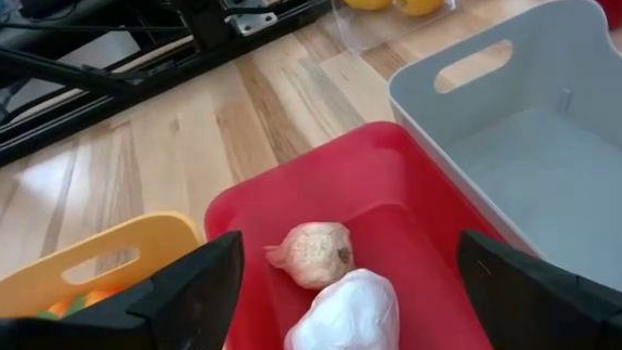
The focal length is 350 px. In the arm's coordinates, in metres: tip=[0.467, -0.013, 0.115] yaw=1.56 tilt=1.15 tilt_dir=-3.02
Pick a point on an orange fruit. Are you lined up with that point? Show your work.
Orange fruit: at (424, 5)
Going straight down, the gripper lands at: (388, 335)
Gap right in the picture ≈ 0.087 m
Gap up in the picture ≈ 0.347 m
Picture right, in the arm's axes = (cos(yaw), sin(yaw)) = (cos(1.56), sin(1.56)) = (0.011, 1.000)
Picture up, in the arm's axes = (-sin(yaw), cos(yaw)) = (-1.000, 0.011)
Move = gap right × picture right + gap up × picture up = 0.087 × (0.011, 1.000) + 0.347 × (-1.000, 0.011) = (-0.346, 0.091) m
Goal = tip + move = (0.467, -0.013) + (-0.346, 0.091) = (0.121, 0.078) m
Length of the move = √((-0.346)² + 0.091²) = 0.358 m
Lined up (within 0.02 m)? 0.358 ≥ 0.02, so no
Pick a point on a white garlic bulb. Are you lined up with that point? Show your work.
White garlic bulb: at (312, 255)
Going straight down, the gripper lands at: (388, 335)
Gap right in the picture ≈ -0.037 m
Gap up in the picture ≈ 0.050 m
Picture right, in the arm's axes = (cos(yaw), sin(yaw)) = (cos(1.56), sin(1.56)) = (0.011, 1.000)
Picture up, in the arm's axes = (-sin(yaw), cos(yaw)) = (-1.000, 0.011)
Move = gap right × picture right + gap up × picture up = -0.037 × (0.011, 1.000) + 0.050 × (-1.000, 0.011) = (-0.050, -0.036) m
Goal = tip + move = (0.467, -0.013) + (-0.050, -0.036) = (0.417, -0.049) m
Length of the move = √((-0.050)² + (-0.036)²) = 0.062 m
Lined up (within 0.02 m)? 0.062 ≥ 0.02, so no
